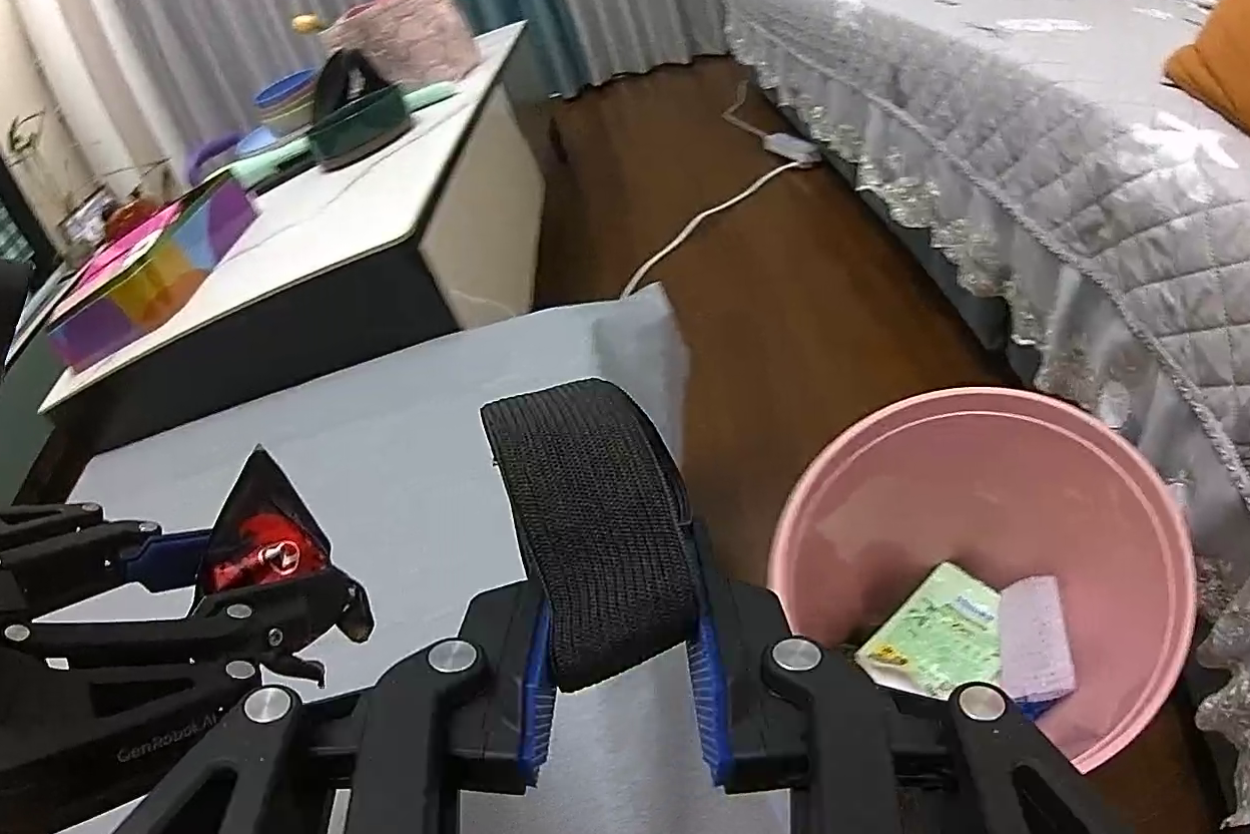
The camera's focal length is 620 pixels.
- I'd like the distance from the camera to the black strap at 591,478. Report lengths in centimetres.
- 10.6cm
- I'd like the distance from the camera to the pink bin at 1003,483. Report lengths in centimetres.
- 36.8cm
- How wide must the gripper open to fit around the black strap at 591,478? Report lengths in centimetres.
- 3.0cm
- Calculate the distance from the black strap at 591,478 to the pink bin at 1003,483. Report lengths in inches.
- 15.0in
